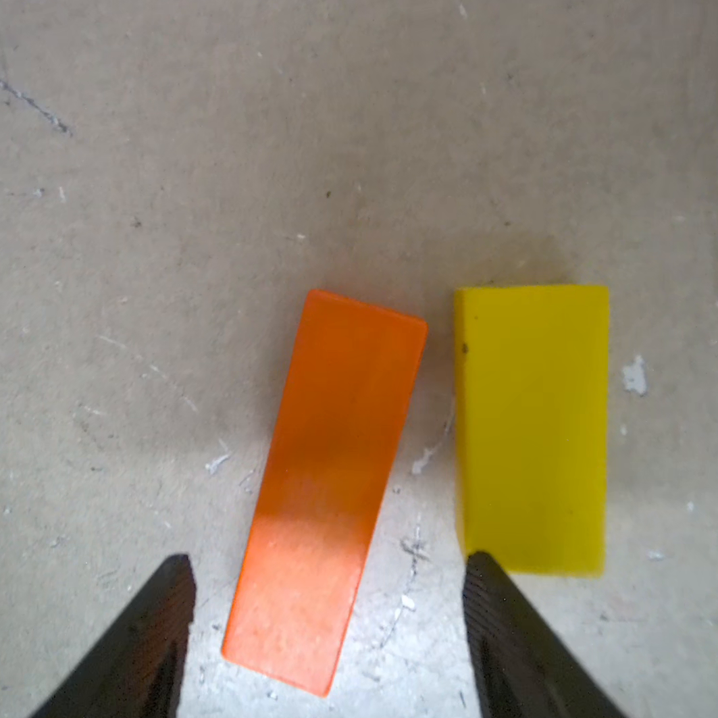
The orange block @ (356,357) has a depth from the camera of 105 millimeters.
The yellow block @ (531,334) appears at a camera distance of 98 millimeters.
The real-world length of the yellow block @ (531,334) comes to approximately 60 millimeters.
